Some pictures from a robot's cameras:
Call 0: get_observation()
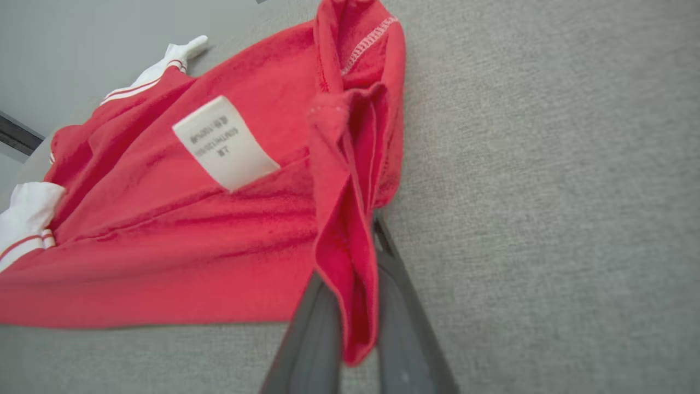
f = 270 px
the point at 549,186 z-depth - 10 centimeters
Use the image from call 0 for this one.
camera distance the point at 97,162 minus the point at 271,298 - 8 centimeters
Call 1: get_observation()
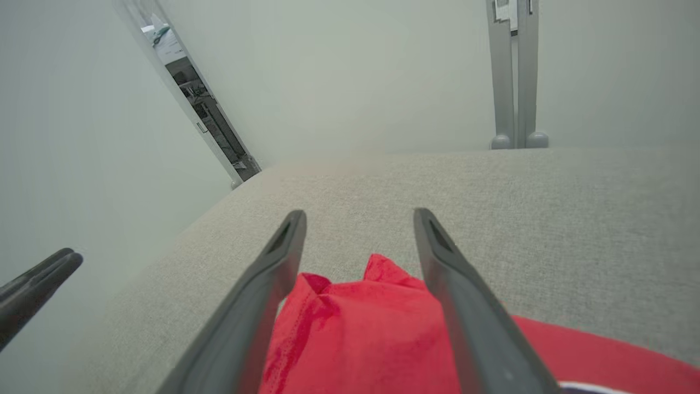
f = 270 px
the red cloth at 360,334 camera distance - 14 centimeters
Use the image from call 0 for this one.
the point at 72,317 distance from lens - 16 centimeters
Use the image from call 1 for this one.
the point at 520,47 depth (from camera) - 49 centimeters
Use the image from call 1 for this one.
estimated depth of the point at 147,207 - 76 centimeters
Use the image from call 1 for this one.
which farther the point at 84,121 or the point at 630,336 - the point at 84,121
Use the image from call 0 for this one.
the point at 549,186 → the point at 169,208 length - 19 centimeters
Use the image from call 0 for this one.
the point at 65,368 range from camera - 17 centimeters
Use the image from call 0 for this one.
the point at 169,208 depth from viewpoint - 15 centimeters
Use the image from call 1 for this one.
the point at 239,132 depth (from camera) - 112 centimeters
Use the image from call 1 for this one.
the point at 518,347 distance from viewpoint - 6 centimeters
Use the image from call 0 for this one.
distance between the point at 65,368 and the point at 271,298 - 17 centimeters
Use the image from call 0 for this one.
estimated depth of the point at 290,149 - 14 centimeters
